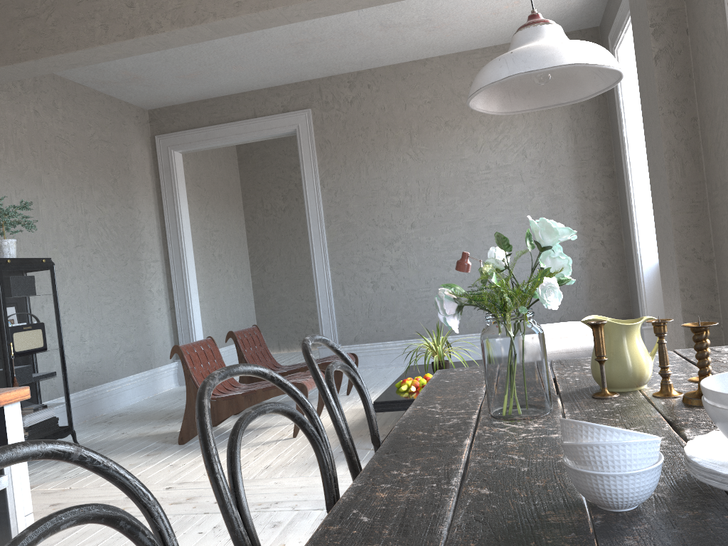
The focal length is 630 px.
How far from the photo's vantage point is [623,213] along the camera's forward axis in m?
6.30

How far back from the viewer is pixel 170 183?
24.4ft

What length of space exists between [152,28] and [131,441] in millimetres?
2990

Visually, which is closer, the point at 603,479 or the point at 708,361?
the point at 603,479

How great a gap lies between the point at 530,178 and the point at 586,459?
6.09 m

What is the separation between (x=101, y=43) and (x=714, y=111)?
3.77 metres

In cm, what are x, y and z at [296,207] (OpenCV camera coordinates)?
(-145, -100, 962)

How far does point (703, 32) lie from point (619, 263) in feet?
11.5

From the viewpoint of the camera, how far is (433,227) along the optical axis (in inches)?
269

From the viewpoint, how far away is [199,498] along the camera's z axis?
3281 millimetres

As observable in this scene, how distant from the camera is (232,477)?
3.36 feet

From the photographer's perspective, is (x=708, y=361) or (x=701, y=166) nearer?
(x=708, y=361)

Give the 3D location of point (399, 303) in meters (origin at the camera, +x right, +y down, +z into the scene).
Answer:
(0.09, 0.34, 6.93)

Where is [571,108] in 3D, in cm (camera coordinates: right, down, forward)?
(187, -170, 651)

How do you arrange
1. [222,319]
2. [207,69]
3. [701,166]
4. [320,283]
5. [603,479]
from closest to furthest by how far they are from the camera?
[603,479] < [701,166] < [207,69] < [320,283] < [222,319]

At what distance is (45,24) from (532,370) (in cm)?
442

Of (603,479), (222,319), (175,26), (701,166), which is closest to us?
(603,479)

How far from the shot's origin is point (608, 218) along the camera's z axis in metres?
6.46

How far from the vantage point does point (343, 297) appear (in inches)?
278

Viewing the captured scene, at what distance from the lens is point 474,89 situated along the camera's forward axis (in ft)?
4.91

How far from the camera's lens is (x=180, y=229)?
7.42 metres

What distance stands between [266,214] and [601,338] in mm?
8721

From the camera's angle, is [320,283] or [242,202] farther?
[242,202]
